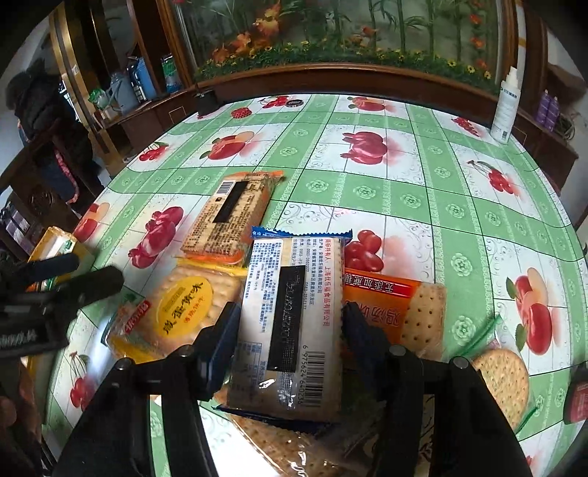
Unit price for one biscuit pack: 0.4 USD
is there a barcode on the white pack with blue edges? yes, there is
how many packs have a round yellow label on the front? one
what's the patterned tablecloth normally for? covering and protecting the table
How far from the camera would you say the white blue-edged pack at (290, 323) is? 10.8 cm
am i right that the surface at (292, 330) is further from camera than the tan barcode pack at (232, 213)
Yes or no? no
Are the camera and the orange pack at (386, 305) more than 25 cm apart? Yes or no? no
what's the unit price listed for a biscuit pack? 0.4 USD
